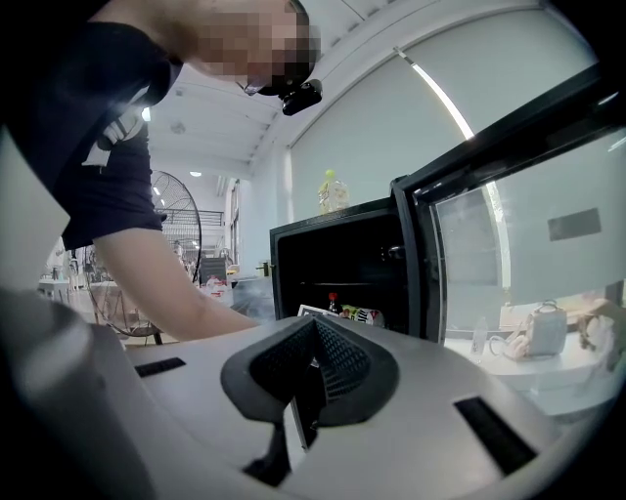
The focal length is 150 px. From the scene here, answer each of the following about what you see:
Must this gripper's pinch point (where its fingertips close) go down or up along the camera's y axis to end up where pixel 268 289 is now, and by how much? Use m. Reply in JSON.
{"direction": "down", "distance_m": 0.444}

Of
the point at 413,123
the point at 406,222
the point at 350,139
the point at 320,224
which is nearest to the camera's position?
the point at 406,222

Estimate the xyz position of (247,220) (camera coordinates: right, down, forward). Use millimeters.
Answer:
(-1414, -545, 2984)

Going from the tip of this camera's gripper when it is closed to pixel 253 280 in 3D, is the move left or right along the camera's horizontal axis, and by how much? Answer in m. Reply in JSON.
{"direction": "left", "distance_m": 0.650}

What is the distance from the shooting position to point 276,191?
190.4cm

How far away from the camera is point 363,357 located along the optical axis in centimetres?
6.3

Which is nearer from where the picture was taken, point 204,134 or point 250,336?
point 250,336

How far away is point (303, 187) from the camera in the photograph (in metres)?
1.79

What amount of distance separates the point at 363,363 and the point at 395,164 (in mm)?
1198

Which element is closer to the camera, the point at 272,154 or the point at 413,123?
the point at 413,123

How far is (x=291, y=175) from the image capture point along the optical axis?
2028 mm

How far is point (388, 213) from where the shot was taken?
0.892 ft

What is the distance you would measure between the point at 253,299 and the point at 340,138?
191.1 cm

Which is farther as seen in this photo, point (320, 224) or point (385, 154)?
point (385, 154)

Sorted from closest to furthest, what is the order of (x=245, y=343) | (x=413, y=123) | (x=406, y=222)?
(x=245, y=343) → (x=406, y=222) → (x=413, y=123)

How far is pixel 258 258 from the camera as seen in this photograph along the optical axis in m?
2.41

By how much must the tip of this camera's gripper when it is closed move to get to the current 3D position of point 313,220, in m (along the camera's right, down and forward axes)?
(0.005, -0.118, 0.267)

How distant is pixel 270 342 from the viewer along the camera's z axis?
0.07 m

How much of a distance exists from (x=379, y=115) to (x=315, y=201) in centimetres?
104.0

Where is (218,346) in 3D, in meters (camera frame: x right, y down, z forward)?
(-0.050, 0.053, 0.061)

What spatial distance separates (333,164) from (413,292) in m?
1.49

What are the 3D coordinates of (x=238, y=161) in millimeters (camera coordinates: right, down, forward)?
(-1634, -1812, 2731)

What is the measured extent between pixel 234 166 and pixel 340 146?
98.13 inches

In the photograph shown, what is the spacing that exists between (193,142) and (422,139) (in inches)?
129.32

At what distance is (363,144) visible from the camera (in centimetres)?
109.9

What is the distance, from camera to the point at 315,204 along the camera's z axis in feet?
5.26

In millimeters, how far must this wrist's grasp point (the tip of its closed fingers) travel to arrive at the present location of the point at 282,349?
36
